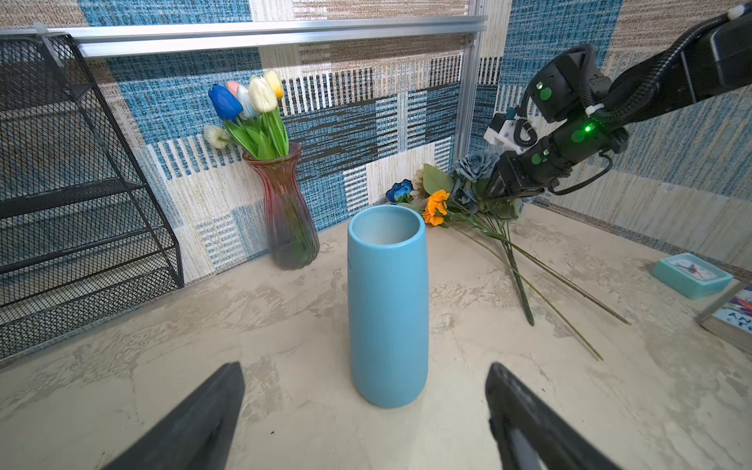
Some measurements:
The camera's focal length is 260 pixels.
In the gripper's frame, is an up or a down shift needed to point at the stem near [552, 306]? In the end effector's frame, the vertical direction toward the stem near [552, 306] is down.
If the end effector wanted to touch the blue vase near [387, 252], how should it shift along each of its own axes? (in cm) It's 2.3 cm right, 2.4 cm down and 11.9 cm forward.
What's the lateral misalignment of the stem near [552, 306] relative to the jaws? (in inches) Close to 12.1 in right.
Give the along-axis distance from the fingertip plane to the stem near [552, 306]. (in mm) About 253 mm along the axis.
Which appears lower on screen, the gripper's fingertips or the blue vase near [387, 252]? The gripper's fingertips are lower in the image.
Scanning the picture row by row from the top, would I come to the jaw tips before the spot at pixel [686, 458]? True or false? True.
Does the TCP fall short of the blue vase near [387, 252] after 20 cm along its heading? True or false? false
